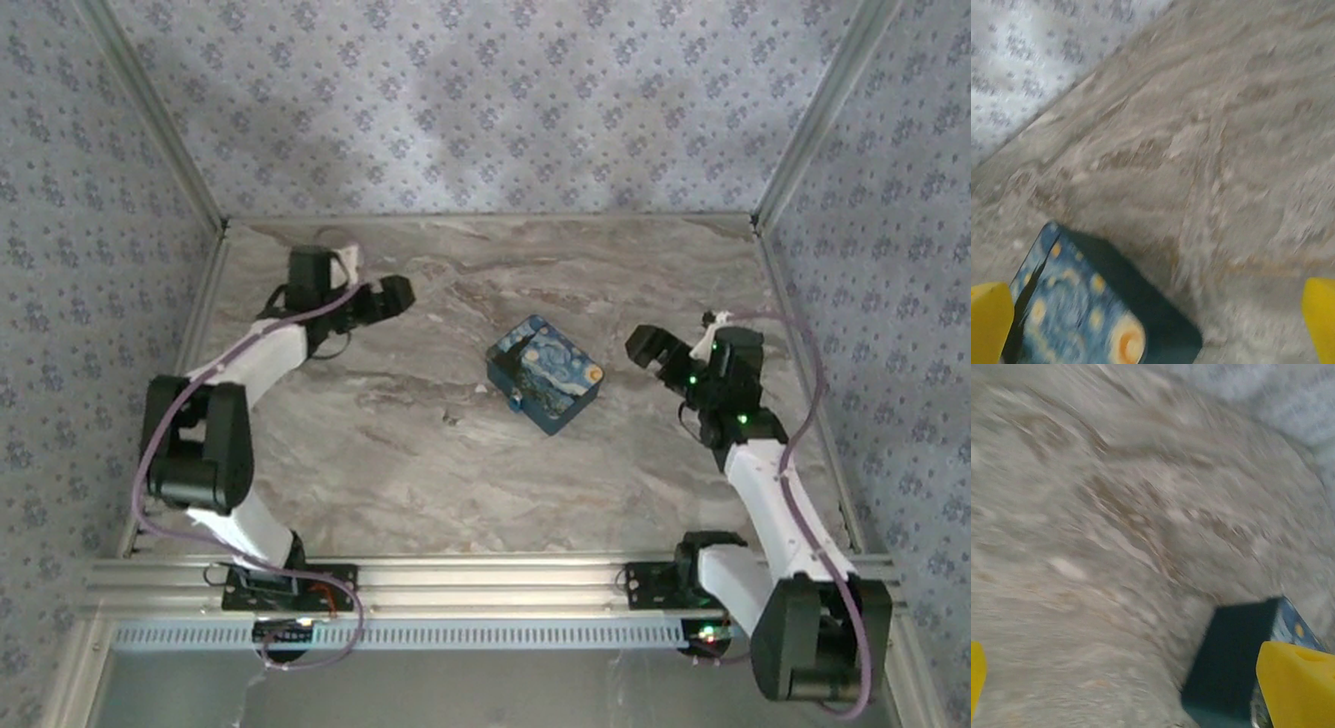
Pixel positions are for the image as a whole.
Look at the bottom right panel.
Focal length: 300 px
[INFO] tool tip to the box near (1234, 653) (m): 0.22
